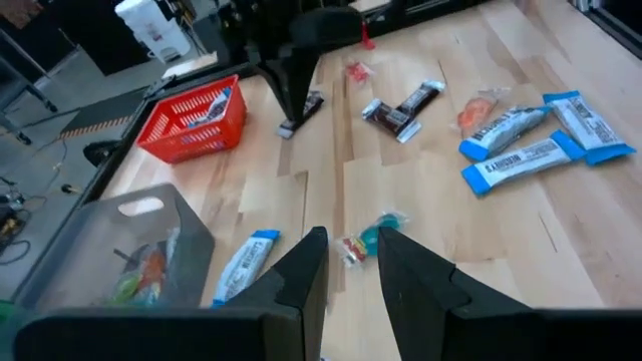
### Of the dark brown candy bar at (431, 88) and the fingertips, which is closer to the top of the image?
The dark brown candy bar at (431, 88)

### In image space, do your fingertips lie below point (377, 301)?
Nope

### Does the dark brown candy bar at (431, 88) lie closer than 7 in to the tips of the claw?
Nope

